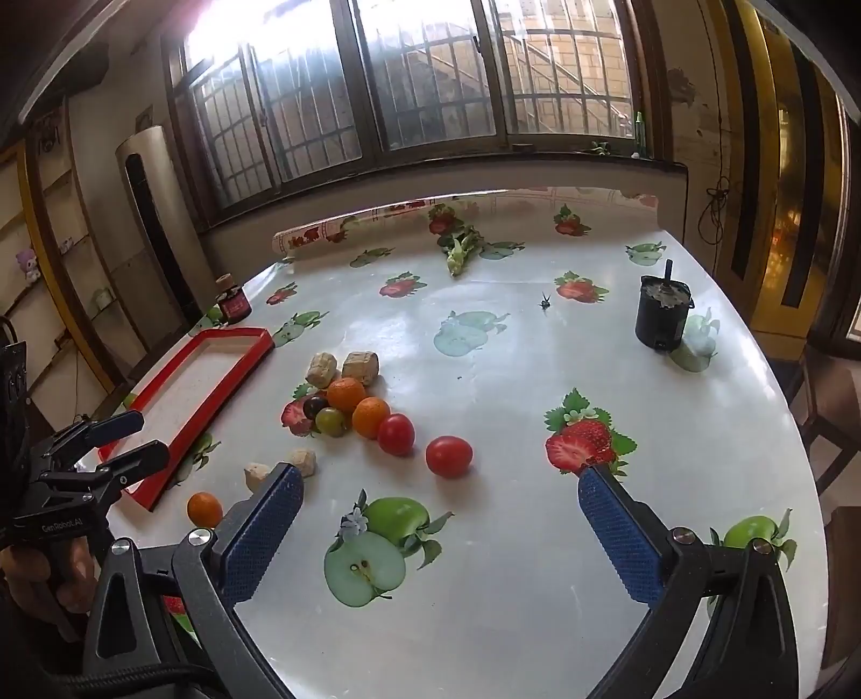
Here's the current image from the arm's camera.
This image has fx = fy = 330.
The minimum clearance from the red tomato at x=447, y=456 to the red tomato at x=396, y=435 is 2 centimetres.
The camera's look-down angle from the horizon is 35 deg.
